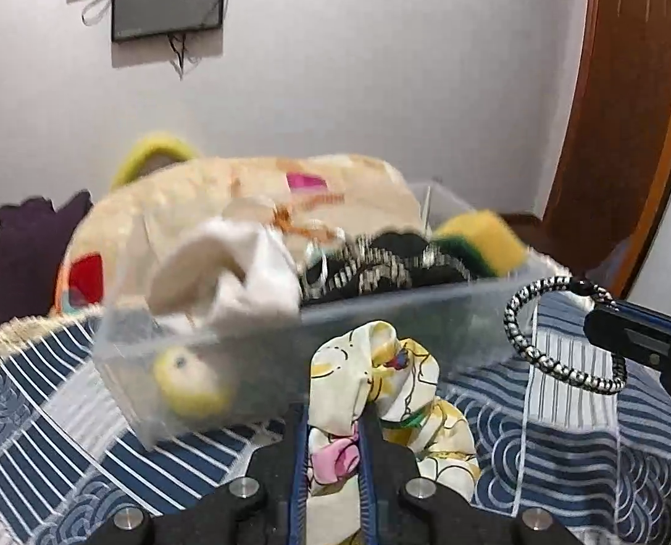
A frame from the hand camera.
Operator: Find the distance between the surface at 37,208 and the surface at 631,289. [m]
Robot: approximately 1.80 m
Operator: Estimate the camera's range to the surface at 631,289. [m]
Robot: approximately 1.09 m
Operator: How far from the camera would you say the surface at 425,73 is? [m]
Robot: approximately 1.50 m
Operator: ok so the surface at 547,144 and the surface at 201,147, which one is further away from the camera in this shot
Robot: the surface at 547,144
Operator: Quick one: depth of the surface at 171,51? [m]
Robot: approximately 1.11 m
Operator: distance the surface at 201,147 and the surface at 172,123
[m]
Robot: approximately 0.15 m
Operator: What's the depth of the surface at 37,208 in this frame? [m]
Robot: approximately 0.63 m
